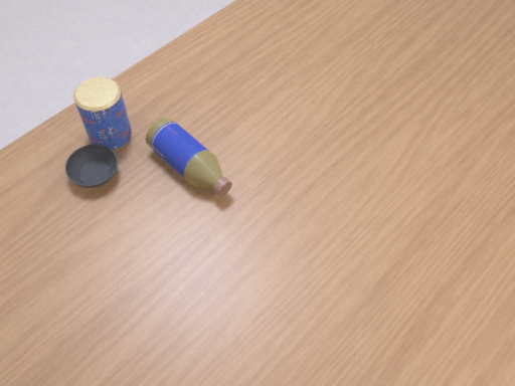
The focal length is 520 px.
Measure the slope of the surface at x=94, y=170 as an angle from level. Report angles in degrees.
0°
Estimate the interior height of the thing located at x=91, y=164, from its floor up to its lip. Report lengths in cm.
2.3 cm
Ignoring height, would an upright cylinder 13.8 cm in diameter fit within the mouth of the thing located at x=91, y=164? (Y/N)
N
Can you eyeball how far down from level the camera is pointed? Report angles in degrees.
57°
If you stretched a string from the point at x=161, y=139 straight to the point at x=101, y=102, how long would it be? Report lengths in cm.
11.0 cm
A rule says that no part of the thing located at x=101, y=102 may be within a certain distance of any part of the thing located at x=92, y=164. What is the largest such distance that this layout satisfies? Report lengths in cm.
0.6 cm
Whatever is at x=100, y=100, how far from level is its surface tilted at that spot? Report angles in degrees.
0°
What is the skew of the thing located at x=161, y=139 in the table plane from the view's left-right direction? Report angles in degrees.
45°
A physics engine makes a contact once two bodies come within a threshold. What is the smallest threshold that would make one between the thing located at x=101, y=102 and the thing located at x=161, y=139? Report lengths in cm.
4.2 cm
